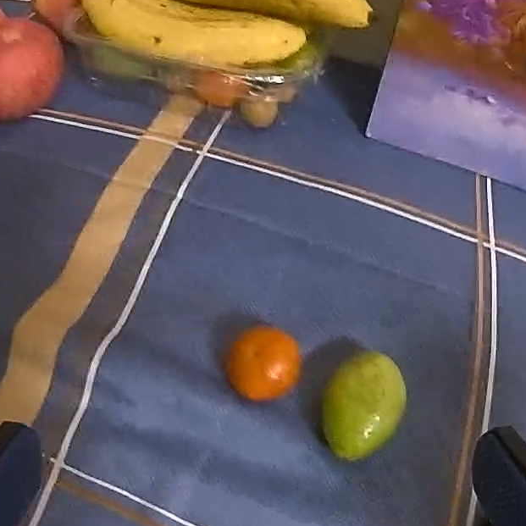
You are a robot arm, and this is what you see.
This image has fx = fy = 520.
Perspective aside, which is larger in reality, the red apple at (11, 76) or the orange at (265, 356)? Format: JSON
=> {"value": "red apple"}
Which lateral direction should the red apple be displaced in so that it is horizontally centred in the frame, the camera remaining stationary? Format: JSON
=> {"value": "right"}
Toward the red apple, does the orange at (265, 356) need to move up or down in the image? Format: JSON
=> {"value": "up"}
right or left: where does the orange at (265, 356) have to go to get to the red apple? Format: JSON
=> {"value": "left"}
